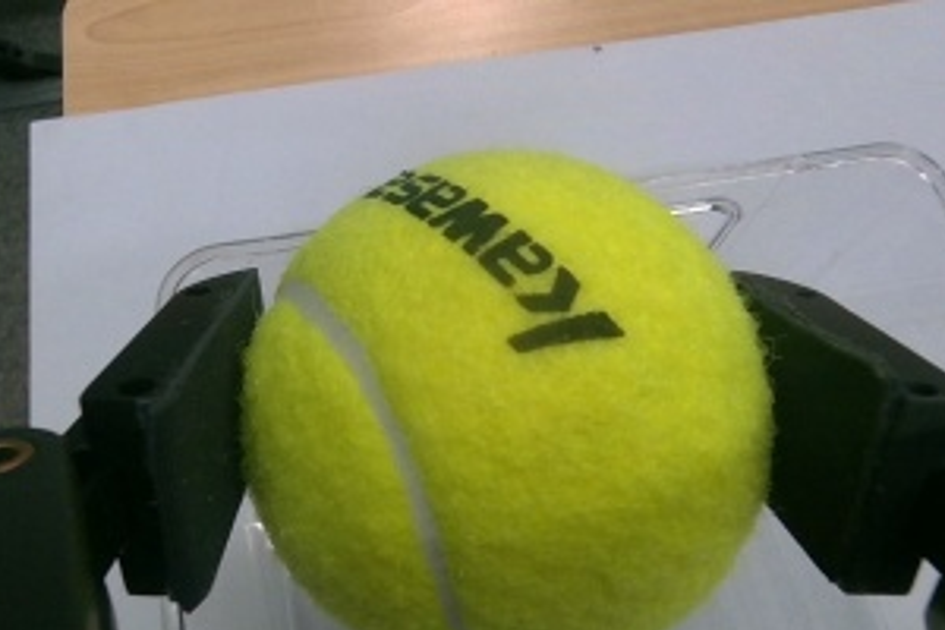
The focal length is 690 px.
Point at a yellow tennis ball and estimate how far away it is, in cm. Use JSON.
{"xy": [508, 398], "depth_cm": 7.3}
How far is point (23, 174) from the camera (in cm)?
106.5
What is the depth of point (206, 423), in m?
0.085
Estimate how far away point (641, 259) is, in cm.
8.2
